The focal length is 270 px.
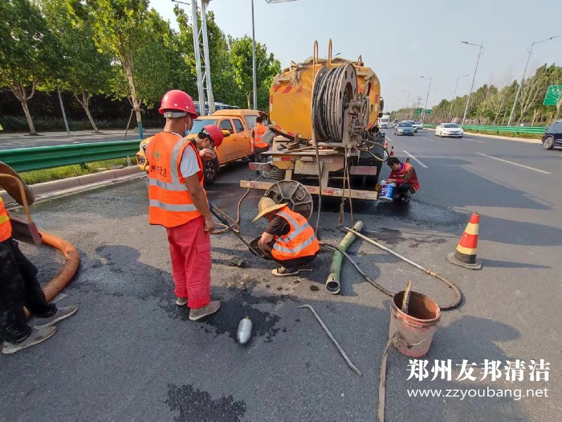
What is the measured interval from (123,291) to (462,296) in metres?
3.58

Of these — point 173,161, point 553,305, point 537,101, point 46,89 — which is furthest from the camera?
point 537,101

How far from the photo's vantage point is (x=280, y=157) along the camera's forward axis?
5.16 metres

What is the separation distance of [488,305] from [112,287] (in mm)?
3902

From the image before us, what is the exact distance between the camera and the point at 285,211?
9.60ft

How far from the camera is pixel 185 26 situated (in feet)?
52.2

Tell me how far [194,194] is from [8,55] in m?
23.8

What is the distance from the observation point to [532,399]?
181 centimetres

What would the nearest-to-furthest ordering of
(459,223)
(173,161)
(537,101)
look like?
1. (173,161)
2. (459,223)
3. (537,101)

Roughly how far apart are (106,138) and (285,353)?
21.8 m

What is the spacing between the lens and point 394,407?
1.78m

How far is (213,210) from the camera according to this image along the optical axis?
340 centimetres

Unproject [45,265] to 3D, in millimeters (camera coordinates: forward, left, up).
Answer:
(3385, 2903, -673)

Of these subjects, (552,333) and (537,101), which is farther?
(537,101)

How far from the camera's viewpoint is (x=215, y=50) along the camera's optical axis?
18.6m

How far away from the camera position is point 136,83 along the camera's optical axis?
22359 millimetres

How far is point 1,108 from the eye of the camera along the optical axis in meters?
22.7

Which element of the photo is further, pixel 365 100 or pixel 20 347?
pixel 365 100

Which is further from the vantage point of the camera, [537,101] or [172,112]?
[537,101]

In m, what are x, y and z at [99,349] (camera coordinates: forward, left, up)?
(2.22, 1.46, -1.12)

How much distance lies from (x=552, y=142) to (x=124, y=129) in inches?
1371

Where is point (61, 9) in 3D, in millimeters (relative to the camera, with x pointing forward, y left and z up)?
(20391, 16298, 14957)

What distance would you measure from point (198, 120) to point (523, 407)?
28.7 feet
